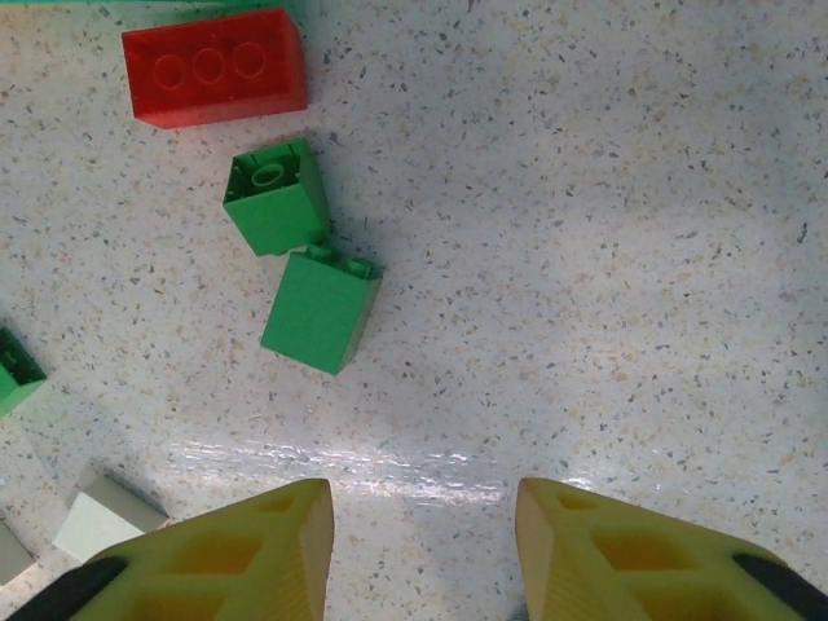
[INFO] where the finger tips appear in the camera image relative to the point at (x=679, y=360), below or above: below
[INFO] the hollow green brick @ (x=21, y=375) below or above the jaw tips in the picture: above
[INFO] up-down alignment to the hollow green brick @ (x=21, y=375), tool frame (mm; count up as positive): -56
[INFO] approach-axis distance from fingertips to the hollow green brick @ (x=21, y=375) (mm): 127
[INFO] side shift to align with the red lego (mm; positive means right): -74
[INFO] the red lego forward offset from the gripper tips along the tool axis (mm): 143
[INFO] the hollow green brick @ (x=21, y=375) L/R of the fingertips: left
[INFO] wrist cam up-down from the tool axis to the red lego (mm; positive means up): +72
